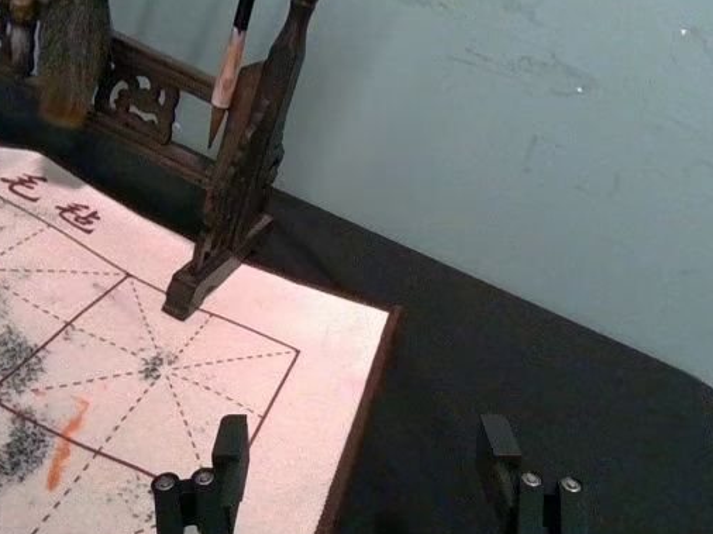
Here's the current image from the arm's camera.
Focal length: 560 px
[INFO] range to the black table at column 454, row 327: 36 cm
[INFO] the spot at pixel column 138, row 265 z distance from camera: 30 cm
[INFO] real distance the spot at pixel column 254, row 307 to the black table at column 454, row 327: 13 cm
[INFO] further back: the spot at pixel column 376, row 292 or the spot at pixel column 620, row 486: the spot at pixel column 376, row 292
[INFO] closer: the spot at pixel column 254, row 307 or the spot at pixel column 547, row 248: the spot at pixel column 254, row 307
[INFO] distance the spot at pixel column 376, row 292 to the spot at pixel column 620, row 486: 17 cm
